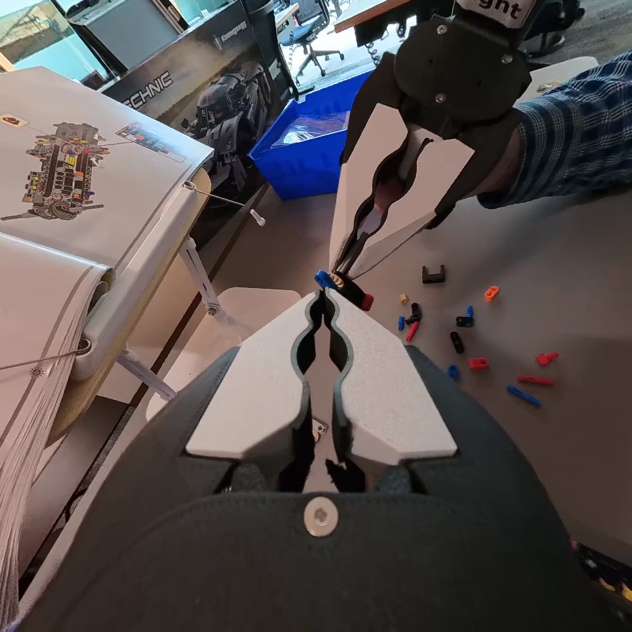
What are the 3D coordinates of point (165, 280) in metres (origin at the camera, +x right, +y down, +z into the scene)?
(-0.303, -0.071, 0.582)

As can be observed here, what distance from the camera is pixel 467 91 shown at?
15.7 cm

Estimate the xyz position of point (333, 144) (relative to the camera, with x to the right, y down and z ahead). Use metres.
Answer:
(0.028, -0.261, 0.436)

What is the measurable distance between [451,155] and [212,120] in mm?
543

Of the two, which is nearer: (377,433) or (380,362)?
(377,433)

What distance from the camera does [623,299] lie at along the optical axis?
0.235 metres

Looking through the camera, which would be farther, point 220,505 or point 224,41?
point 224,41

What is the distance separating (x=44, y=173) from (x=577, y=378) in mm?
473

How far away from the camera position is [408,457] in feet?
0.201

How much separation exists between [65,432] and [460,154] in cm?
29.2

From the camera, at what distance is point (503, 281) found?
0.289 m

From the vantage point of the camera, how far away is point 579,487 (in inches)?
7.13

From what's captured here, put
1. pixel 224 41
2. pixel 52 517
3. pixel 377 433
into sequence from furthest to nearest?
pixel 224 41 > pixel 52 517 > pixel 377 433

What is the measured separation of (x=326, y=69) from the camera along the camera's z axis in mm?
3478

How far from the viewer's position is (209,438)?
0.066 metres

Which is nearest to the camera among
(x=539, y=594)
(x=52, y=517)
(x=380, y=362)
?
(x=539, y=594)

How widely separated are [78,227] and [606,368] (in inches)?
17.15

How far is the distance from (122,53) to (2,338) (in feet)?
2.406

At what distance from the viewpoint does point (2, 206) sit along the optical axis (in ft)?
0.730

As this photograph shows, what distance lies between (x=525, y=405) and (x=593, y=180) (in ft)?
0.735

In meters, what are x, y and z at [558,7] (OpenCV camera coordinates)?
(1.201, -1.523, 1.391)

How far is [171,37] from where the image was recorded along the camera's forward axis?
70.1cm

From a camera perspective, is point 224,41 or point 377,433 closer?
point 377,433
